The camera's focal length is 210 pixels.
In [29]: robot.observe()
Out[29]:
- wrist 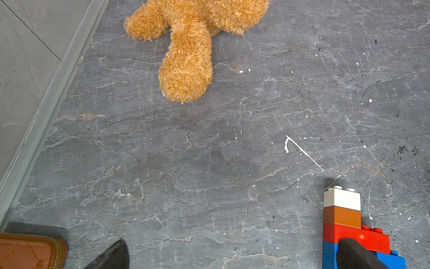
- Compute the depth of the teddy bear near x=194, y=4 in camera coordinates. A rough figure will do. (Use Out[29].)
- 31 cm
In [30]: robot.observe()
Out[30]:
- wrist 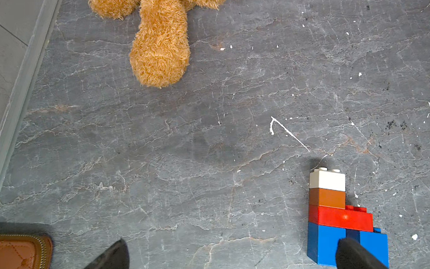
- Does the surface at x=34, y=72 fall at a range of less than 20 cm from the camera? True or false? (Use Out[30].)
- False
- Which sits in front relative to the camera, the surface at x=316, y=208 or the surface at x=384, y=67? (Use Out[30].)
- The surface at x=316, y=208
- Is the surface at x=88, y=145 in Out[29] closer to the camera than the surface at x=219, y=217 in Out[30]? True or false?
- False
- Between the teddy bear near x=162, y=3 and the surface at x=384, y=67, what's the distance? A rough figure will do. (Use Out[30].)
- 34 cm
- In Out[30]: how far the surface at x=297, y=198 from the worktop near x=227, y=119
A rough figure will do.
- 14 cm
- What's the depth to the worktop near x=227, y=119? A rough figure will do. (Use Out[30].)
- 30 cm
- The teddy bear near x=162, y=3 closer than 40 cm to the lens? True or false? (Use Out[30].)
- True
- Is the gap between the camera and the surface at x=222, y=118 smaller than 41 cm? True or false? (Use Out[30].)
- True
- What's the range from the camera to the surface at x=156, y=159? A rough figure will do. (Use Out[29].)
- 31 cm
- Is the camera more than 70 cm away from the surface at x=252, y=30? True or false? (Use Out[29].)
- False
